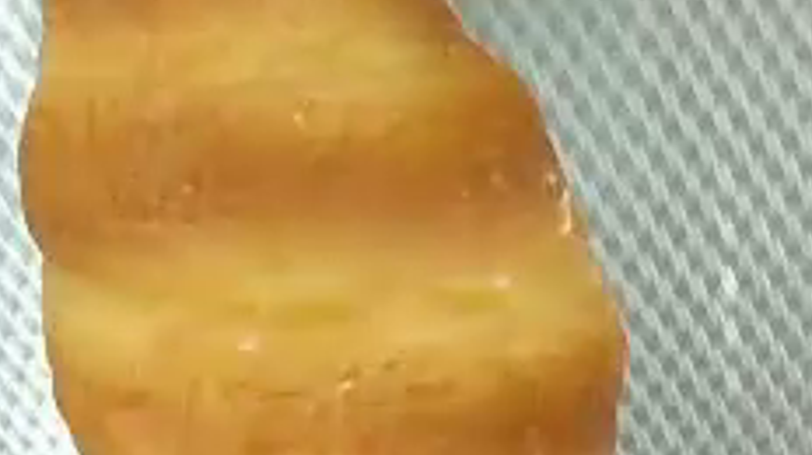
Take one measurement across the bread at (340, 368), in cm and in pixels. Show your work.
Real size: about 4.5 cm
Endpoints: (82, 447), (605, 289)
Size in the image = sqrt((605 - 82)^2 + (447 - 289)^2) = 546 px
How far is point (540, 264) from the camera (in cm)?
10.1
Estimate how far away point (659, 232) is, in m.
0.299
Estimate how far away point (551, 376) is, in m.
0.098
